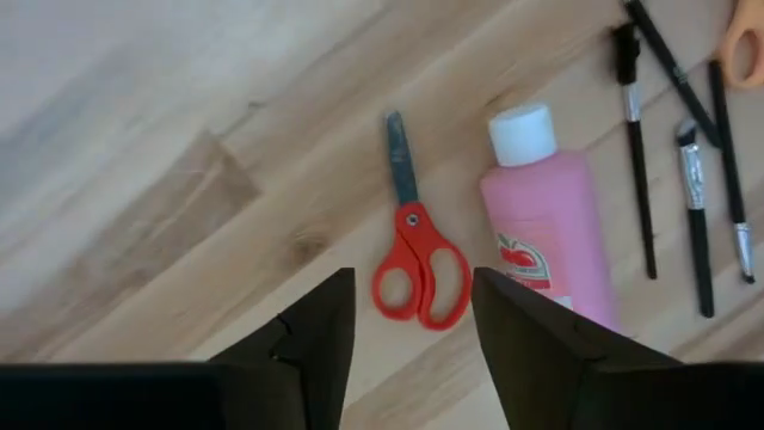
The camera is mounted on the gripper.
If objects were handed over in order from the top of the image to the bottom, which of the white cap located at (x=521, y=126) or the red-handled scissors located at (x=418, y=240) would be handed over last?
the red-handled scissors

Which object has less sideways clearance from the picture's right border, the blade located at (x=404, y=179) or the white cap located at (x=521, y=126)?
the white cap

If the blade stays put and the white cap located at (x=521, y=126) is nudged sideways toward it, is the white cap located at (x=521, y=126) nudged left or right?
left

Viewed upside down, would the white cap located at (x=521, y=126) look lower in the photo than the red-handled scissors?
yes

